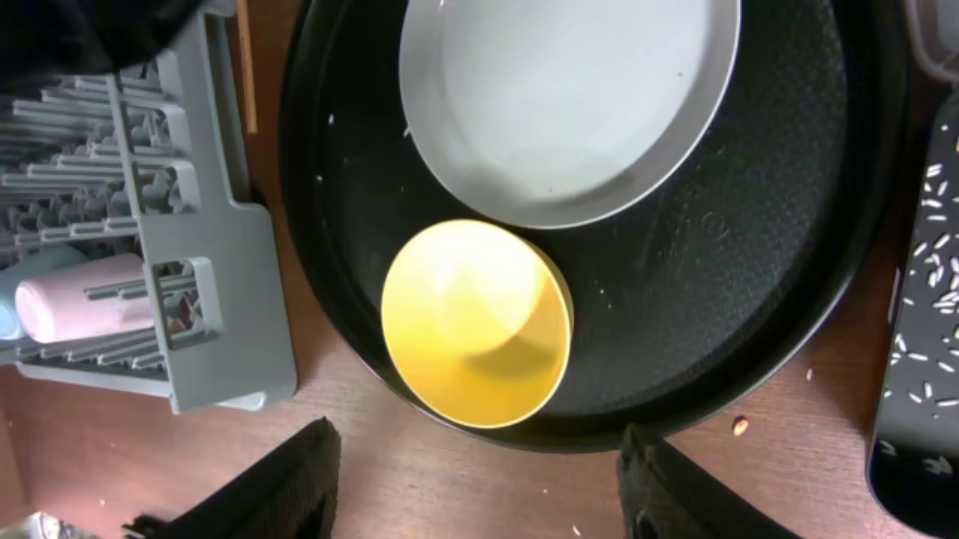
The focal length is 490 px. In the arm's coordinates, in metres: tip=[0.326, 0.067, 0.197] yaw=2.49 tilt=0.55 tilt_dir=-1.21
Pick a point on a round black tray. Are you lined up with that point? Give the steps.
Round black tray: at (711, 274)
Going straight down, the gripper lands at: (642, 283)
Gap right in the picture ≈ 0.034 m
Gap up in the picture ≈ 0.008 m
Picture right, in the arm's axes = (cos(yaw), sin(yaw)) = (cos(2.49), sin(2.49)) = (-0.795, 0.606)
Picture up, in the arm's axes = (-sin(yaw), cos(yaw)) = (-0.606, -0.795)
Move = gap right × picture right + gap up × picture up = 0.034 × (-0.795, 0.606) + 0.008 × (-0.606, -0.795) = (-0.032, 0.014) m
New position = tip + move = (0.326, 0.067) + (-0.032, 0.014) = (0.294, 0.081) m
Length of the move = √((-0.032)² + 0.014²) = 0.035 m
Lined up (within 0.02 m)? 0.035 ≥ 0.02, so no
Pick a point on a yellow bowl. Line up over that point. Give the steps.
Yellow bowl: at (477, 304)
Going straight down, the gripper lands at: (642, 283)
Gap right in the picture ≈ -0.101 m
Gap up in the picture ≈ -0.022 m
Picture right, in the arm's axes = (cos(yaw), sin(yaw)) = (cos(2.49), sin(2.49)) = (-0.795, 0.606)
Picture up, in the arm's axes = (-sin(yaw), cos(yaw)) = (-0.606, -0.795)
Move = gap right × picture right + gap up × picture up = -0.101 × (-0.795, 0.606) + (-0.022) × (-0.606, -0.795) = (0.094, -0.044) m
New position = tip + move = (0.326, 0.067) + (0.094, -0.044) = (0.420, 0.023) m
Length of the move = √(0.094² + (-0.044)²) = 0.104 m
Lined up already (within 0.02 m)? 0.104 ≥ 0.02, so no
